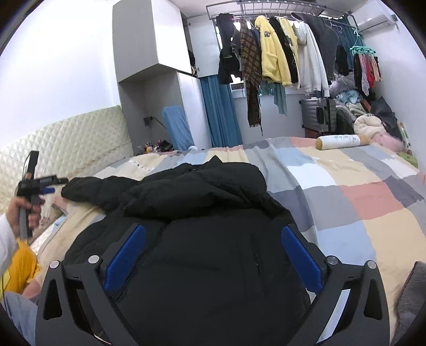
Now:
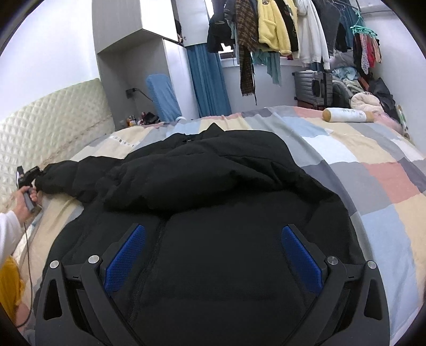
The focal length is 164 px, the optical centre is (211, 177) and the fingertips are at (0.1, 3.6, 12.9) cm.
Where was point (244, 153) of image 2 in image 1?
[223, 180]
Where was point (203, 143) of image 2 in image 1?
[198, 173]
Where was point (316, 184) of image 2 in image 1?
[275, 203]
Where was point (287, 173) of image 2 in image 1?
[253, 195]
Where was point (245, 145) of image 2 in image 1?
[226, 175]
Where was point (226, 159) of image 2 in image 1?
[209, 185]
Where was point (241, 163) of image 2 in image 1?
[219, 187]
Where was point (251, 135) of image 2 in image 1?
[235, 167]
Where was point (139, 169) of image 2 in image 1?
[152, 189]
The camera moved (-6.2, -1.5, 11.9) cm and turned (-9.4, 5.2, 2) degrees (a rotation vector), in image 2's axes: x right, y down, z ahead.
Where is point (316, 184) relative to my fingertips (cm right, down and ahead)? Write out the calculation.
Match in image 1: (275, 203)
Lens distortion: too large to triangulate
Depth by eye ≈ 22.1 cm
Right of the camera ≈ 16.6 cm
Down from the camera ≈ 1.1 cm
From the fingertips = (right, down, depth) - fingertips = (16.6, 1.1, 22.1) - (0.1, 3.6, 12.9) = (16.5, -2.5, 9.2) cm
Is that point where the fingertips would close? no
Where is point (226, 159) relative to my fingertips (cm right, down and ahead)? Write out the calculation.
Match in image 1: (209, 185)
Lens distortion: small
Without the rotation = (209, 185) rotated by (9.4, -5.2, -2) degrees = (194, 158)
Shift in x = 194 - 226 = -32 px
Pixels from centre = 194 - 211 = -17 px
Depth = (focal length * move right - pixels from centre * move ahead) / shift = (164 * (-6.2) - (-17) * 11.9) / (-32) = (-1016.8 - (-202.3)) / (-32) = -814.5 / (-32) = 25.5 cm
Right of the camera = (x - centre x) * depth / focal length = (226 - 211) * 25.5 / 164 = 2.3 cm
Down from the camera = (y - centre y) * depth / focal length = (159 - 177) * 25.5 / 164 = -2.8 cm
From the fingertips = (right, down, depth) - fingertips = (2.3, -2.8, 25.5) - (0.1, 3.6, 12.9) = (2.2, -6.4, 12.6) cm
Is that point where the fingertips would close? no
